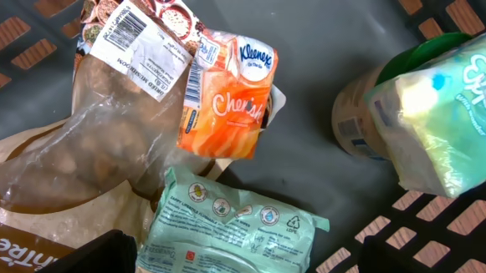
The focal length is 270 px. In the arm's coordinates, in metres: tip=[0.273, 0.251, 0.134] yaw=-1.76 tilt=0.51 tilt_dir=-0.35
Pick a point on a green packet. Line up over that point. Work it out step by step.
Green packet: at (227, 238)
Spot straight below the gripper: (231, 207)
Gap right in the image ≈ -0.002 m
Gap up in the image ≈ -0.020 m
Image right, in the arm's axes = (cos(yaw), sin(yaw)) = (cos(-1.76), sin(-1.76)) = (-0.188, -0.982)
Image up, in the arm's axes = (-sin(yaw), cos(yaw)) = (0.982, -0.188)
Move = gap right · image right + gap up · image up = -0.002 · (-0.188, -0.982) + (-0.020) · (0.982, -0.188) = (-0.019, 0.006) m
Target = tip + move = (0.273, 0.251) + (-0.019, 0.006) = (0.254, 0.257) m
Distance to move = √((-0.019)² + 0.006²) = 0.01992 m
Lined up before moving (within 0.02 m)? 0.01992 < 0.02, so yes
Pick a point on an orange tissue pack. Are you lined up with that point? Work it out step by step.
Orange tissue pack: at (227, 100)
Spot straight below the gripper: (231, 207)
Gap right in the image ≈ -0.005 m
Gap up in the image ≈ 0.066 m
Image right, in the arm's axes = (cos(yaw), sin(yaw)) = (cos(-1.76), sin(-1.76)) = (-0.188, -0.982)
Image up, in the arm's axes = (-sin(yaw), cos(yaw)) = (0.982, -0.188)
Move = gap right · image right + gap up · image up = -0.005 · (-0.188, -0.982) + 0.066 · (0.982, -0.188) = (0.066, -0.007) m
Target = tip + move = (0.273, 0.251) + (0.066, -0.007) = (0.339, 0.244) m
Distance to move = √(0.066² + (-0.007)²) = 0.066 m
Lined up (within 0.02 m)? 0.066 ≥ 0.02, so no
